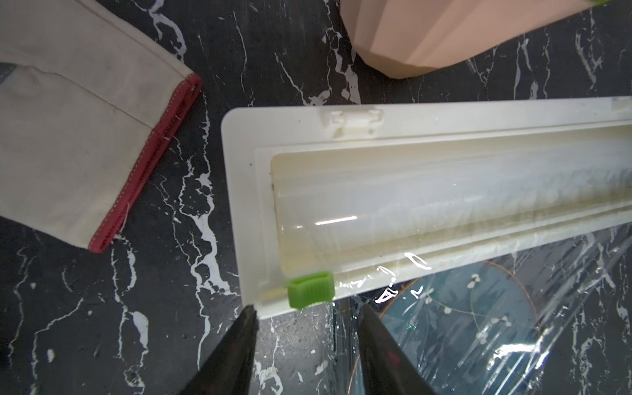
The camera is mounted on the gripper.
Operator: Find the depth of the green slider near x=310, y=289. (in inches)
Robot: 3.9 in.
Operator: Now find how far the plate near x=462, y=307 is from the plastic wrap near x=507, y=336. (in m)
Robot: 0.081 m.
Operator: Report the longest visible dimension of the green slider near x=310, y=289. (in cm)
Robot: 2.2 cm.
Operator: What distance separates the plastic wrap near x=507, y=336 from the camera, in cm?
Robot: 25.2 cm.
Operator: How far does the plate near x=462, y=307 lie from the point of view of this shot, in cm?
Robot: 23.0 cm.
